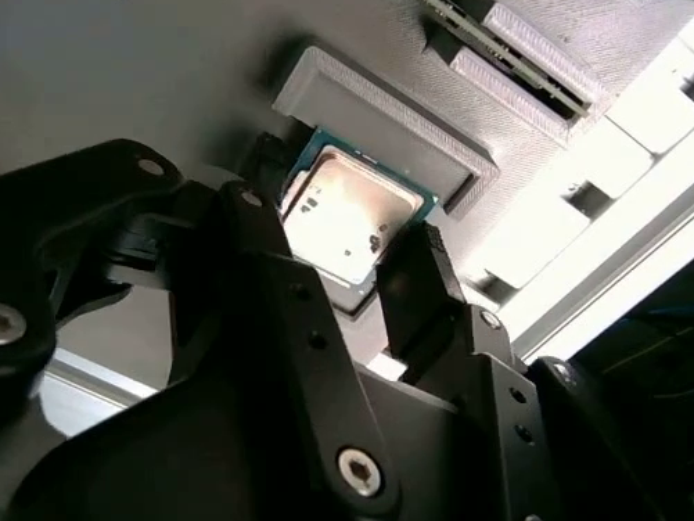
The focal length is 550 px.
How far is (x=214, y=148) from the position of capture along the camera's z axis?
149 mm

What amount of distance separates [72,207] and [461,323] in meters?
0.083

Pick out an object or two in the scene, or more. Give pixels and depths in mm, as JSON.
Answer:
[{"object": "cpu", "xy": [347, 216], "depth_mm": 149}]

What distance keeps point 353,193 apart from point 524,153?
0.163 ft

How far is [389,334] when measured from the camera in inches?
5.64

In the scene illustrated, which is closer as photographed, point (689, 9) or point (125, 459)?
point (125, 459)

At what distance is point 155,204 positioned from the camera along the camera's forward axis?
0.101 meters

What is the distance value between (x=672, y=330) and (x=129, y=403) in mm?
1364

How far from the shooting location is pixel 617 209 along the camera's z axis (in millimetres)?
173

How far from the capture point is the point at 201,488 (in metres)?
0.061

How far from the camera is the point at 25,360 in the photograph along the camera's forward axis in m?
0.060

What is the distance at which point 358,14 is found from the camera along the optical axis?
0.133 meters

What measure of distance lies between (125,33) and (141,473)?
11.3 cm

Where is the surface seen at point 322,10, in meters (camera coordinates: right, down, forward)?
(-0.006, -0.060, 0.132)

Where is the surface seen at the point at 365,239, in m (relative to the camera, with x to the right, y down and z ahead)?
(0.005, -0.006, 0.154)

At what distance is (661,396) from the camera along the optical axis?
141.1 centimetres

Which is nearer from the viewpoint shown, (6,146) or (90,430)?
(90,430)
